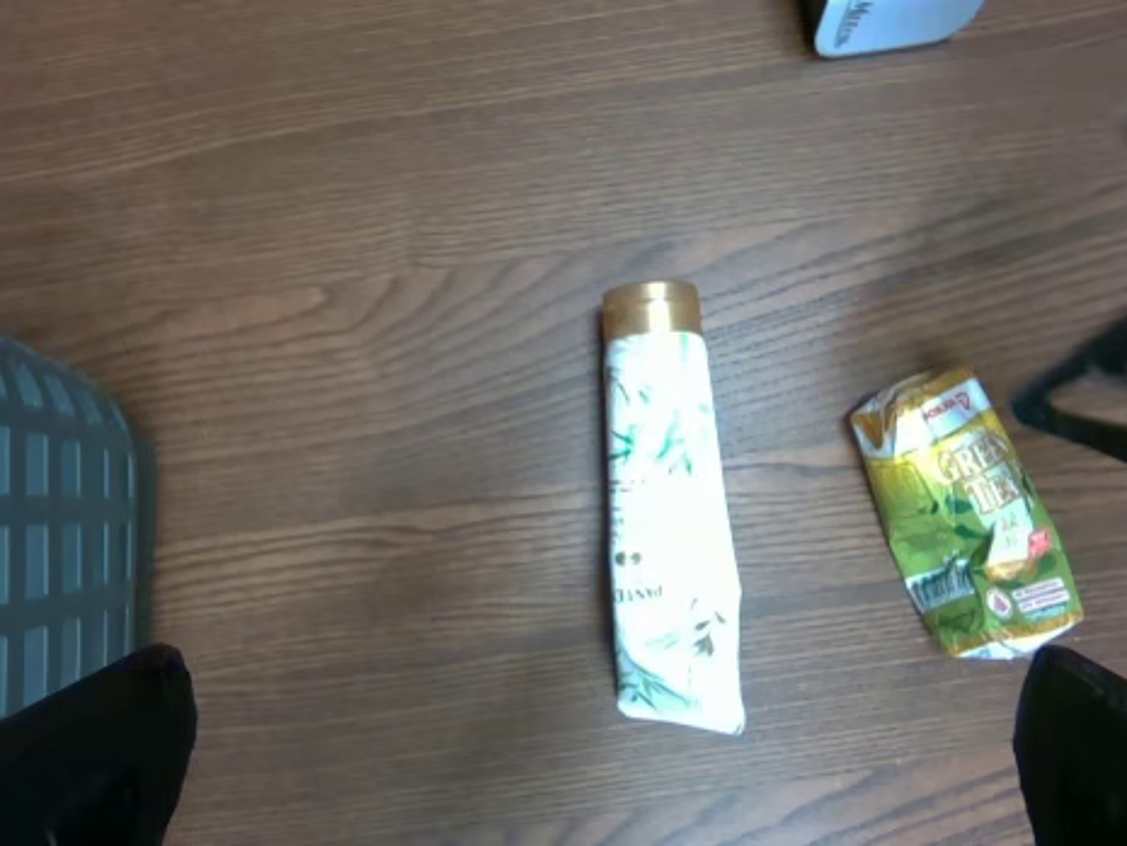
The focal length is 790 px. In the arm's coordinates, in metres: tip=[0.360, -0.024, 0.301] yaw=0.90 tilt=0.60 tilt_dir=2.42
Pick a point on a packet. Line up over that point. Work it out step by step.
Packet: at (977, 546)
Spot straight below the gripper: (567, 567)
Offset right in the picture ~ 0.184 m
Offset up in the picture ~ 0.012 m
Picture right, in the arm's axes = (cos(yaw), sin(yaw)) = (cos(0.90), sin(0.90)) = (0.622, 0.783)
Picture up, in the arm's axes = (-sin(yaw), cos(yaw)) = (-0.783, 0.622)
Move = offset right * picture right + offset up * picture up = 0.184 * (0.622, 0.783) + 0.012 * (-0.783, 0.622) = (0.105, 0.152) m
New position = tip + move = (0.360, -0.024) + (0.105, 0.152) = (0.465, 0.128) m
Distance to move = sqrt(0.105**2 + 0.152**2) = 0.185 m
Lined up before the move (within 0.02 m)? 0.185 >= 0.02, so no
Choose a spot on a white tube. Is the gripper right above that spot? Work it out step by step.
White tube: at (670, 529)
Spot straight below the gripper: (567, 567)
Offset right in the picture ~ 0.046 m
Offset up in the picture ~ 0.019 m
Picture right, in the arm's axes = (cos(yaw), sin(yaw)) = (cos(0.90), sin(0.90)) = (0.622, 0.783)
Picture up, in the arm's axes = (-sin(yaw), cos(yaw)) = (-0.783, 0.622)
Move = offset right * picture right + offset up * picture up = 0.046 * (0.622, 0.783) + 0.019 * (-0.783, 0.622) = (0.014, 0.048) m
New position = tip + move = (0.360, -0.024) + (0.014, 0.048) = (0.374, 0.024) m
Distance to move = sqrt(0.014**2 + 0.048**2) = 0.050 m
Lined up (within 0.02 m)? 0.050 >= 0.02, so no
